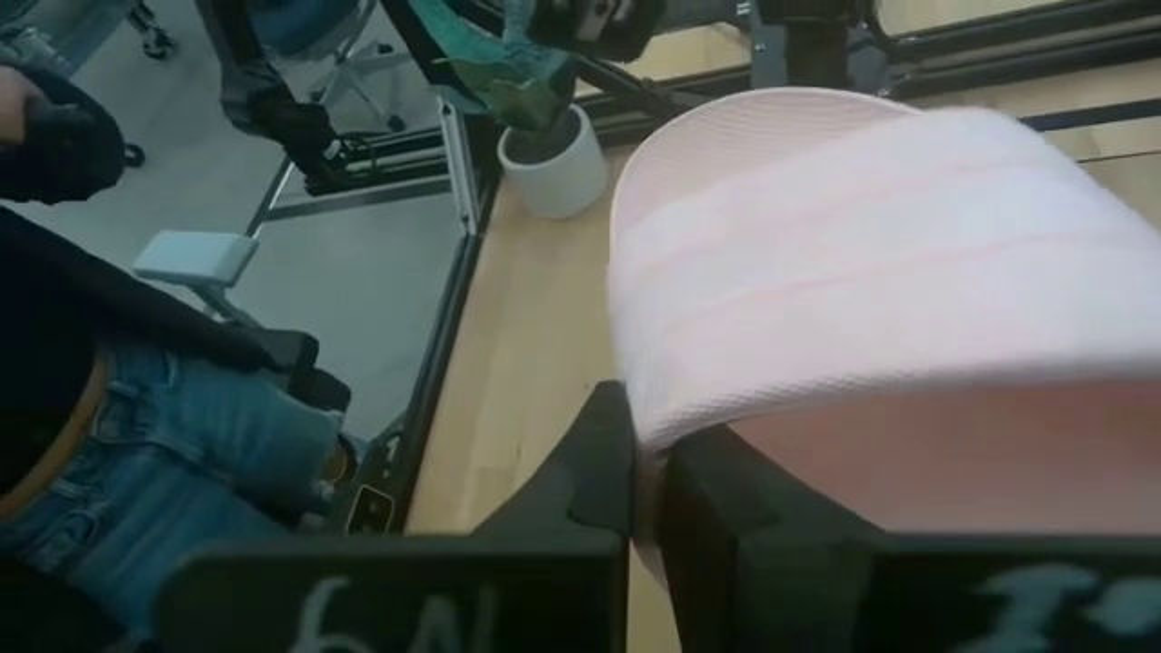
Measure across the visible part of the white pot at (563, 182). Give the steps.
Real size ~ 9.3 cm
Opposite edges: (512, 183), (598, 149)
Size in the image = sqrt((598 - 512)**2 + (183 - 149)**2) = 92 px
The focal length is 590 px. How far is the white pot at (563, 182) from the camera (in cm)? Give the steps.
Depth = focal length * real size / size in the image = 590 * 9.3 / 92 = 59.6 cm
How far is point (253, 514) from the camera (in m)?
0.840
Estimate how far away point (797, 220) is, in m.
0.101
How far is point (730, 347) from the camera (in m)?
0.084
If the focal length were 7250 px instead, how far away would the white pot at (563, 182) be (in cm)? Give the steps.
Depth = focal length * real size / size in the image = 7250 * 9.3 / 92 = 732.9 cm
